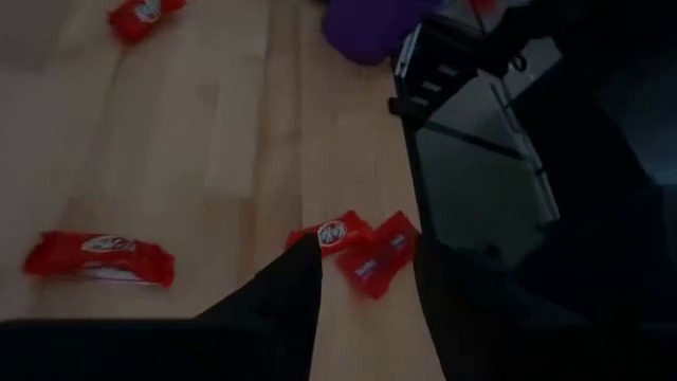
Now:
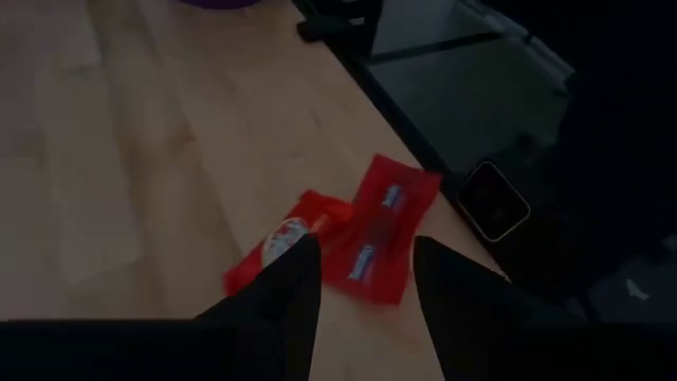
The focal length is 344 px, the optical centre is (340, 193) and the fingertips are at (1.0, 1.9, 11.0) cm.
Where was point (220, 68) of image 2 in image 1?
[333, 103]
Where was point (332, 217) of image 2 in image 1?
[361, 234]
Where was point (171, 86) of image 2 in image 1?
[300, 99]
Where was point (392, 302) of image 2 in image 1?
[374, 297]
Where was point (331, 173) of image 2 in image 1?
[370, 206]
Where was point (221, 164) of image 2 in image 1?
[311, 166]
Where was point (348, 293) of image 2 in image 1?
[348, 280]
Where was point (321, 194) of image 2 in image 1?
[359, 216]
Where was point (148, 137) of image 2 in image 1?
[275, 125]
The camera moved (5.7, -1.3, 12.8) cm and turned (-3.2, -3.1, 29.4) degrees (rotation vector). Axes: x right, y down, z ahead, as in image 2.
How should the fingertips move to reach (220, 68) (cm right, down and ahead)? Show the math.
Same point in image 1: (333, 103)
Lens distortion: small
Corrected for the turn = (333, 103) rotated by (3.2, 3.1, -29.4) degrees = (302, 94)
Parallax in x = 302 - 220 = 82 px
Pixels from centre = 302 - 340 = -38 px
Depth = (focal length · move right - pixels from centre · move ahead) / parallax = (344 · 5.7 - (-38) · 12.8) / 82 = (1960.8 - (-486.4)) / 82 = 2447.2 / 82 = 29.8 cm
Right of the camera ≈ -10.5 cm
Down from the camera ≈ -11.0 cm
Offset = (right, down, depth) - fingertips = (-10.5, -11.0, 29.8) - (1.0, 1.9, 11.0) = (-11.5, -12.9, 18.8) cm
Between the fingers? no
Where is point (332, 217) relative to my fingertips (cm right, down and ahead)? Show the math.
Same point in image 1: (361, 234)
Lens distortion: small
Corrected for the turn = (361, 234) rotated by (3.2, 3.1, -29.4) degrees = (392, 195)
Parallax in x = 392 - 332 = 60 px
Pixels from centre = 392 - 340 = 52 px
Depth = (focal length · move right - pixels from centre · move ahead) / parallax = (344 · 5.7 - 52 · 12.8) / 60 = (1960.8 - 665.6) / 60 = 1295.2 / 60 = 21.6 cm
Right of the camera = (x - centre x) · depth / focal length = (332 - 340) · 21.6 / 344 = -0.5 cm
Down from the camera = (y - centre y) · depth / focal length = (217 - 193) · 21.6 / 344 = 1.5 cm
Offset = (right, down, depth) - fingertips = (-0.5, 1.5, 21.6) - (1.0, 1.9, 11.0) = (-1.5, -0.4, 10.6) cm
Between the fingers? no
